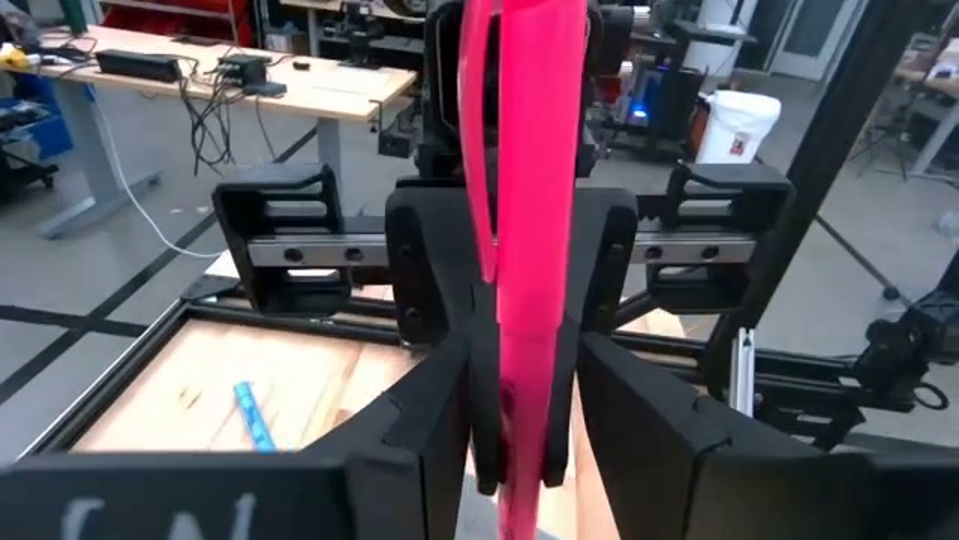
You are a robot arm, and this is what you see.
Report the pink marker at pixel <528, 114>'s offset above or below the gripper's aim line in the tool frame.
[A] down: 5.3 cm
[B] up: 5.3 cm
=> B
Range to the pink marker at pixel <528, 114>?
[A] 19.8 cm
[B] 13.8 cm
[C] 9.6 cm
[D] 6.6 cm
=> D
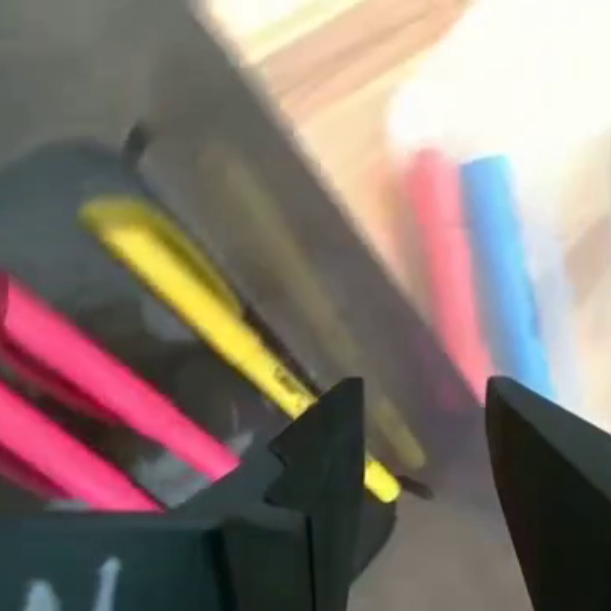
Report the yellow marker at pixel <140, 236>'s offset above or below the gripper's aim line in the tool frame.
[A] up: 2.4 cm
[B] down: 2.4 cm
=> A
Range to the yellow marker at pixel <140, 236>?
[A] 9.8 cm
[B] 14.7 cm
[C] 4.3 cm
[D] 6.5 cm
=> B
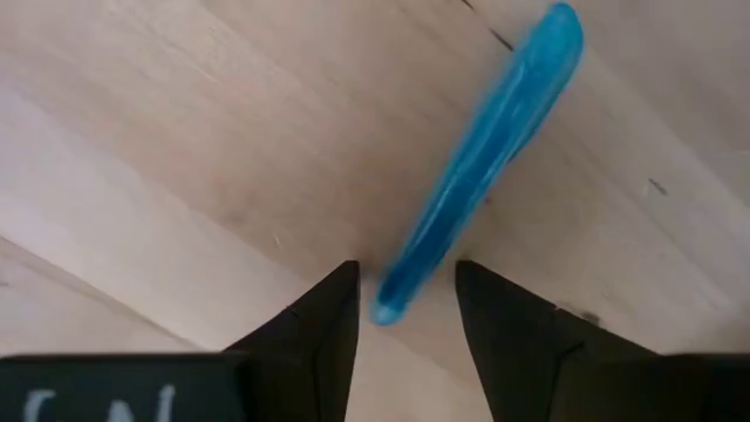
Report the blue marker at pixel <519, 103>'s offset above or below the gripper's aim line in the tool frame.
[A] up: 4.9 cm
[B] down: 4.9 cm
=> A
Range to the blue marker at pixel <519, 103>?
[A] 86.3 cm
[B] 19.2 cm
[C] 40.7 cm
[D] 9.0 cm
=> D
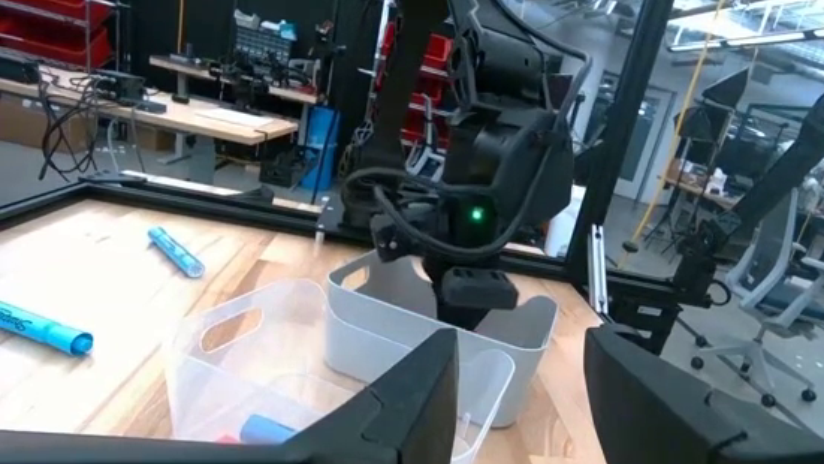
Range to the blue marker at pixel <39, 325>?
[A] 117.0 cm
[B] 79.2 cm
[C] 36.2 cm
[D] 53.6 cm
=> C
